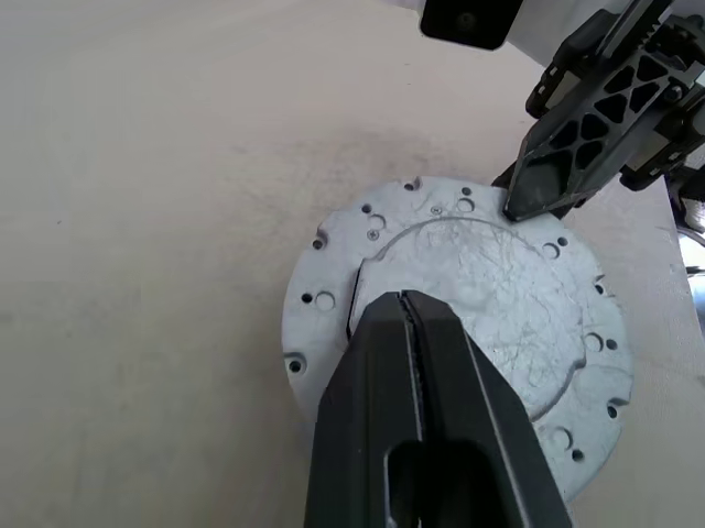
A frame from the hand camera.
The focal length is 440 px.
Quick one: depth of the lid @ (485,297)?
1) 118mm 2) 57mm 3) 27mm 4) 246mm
1
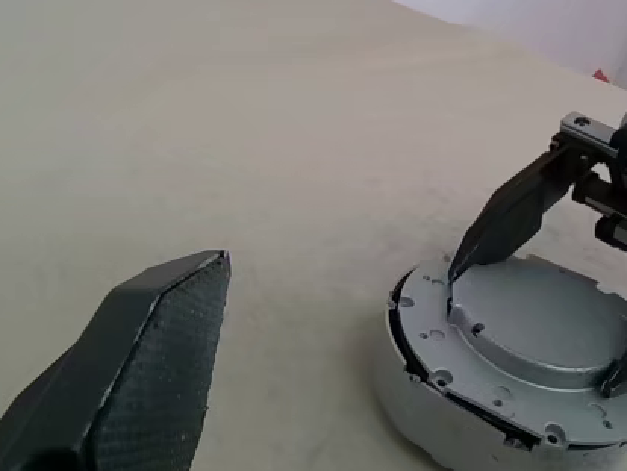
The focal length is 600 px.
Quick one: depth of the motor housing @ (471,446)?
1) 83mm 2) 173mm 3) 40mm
2
